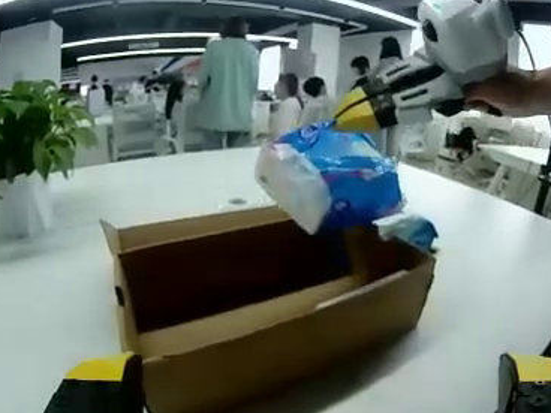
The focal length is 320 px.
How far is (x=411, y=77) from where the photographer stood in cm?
27.2

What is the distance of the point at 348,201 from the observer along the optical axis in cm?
26.1

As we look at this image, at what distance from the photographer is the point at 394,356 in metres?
0.278

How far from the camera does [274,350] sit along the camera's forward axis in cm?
21.9

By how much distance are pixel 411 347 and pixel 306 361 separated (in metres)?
0.127

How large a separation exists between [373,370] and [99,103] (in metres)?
5.922

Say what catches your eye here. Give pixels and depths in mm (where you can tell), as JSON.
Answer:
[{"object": "open cardboard shoe box", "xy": [274, 304], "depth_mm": 361}, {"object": "potted green plant", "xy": [14, 153]}]

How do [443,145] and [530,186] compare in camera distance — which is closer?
[530,186]

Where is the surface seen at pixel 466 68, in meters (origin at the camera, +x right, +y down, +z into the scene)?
(0.153, -0.118, 0.209)

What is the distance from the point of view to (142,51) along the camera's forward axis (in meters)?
5.877

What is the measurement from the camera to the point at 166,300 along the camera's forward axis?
323 millimetres

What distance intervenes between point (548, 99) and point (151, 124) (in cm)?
340.0

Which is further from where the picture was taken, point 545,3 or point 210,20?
point 210,20

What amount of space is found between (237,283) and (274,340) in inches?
5.95

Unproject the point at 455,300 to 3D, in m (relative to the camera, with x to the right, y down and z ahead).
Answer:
(0.235, 0.123, 0.355)

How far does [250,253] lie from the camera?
0.361 meters

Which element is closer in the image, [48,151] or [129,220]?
[48,151]

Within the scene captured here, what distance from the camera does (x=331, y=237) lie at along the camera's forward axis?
1.338 ft
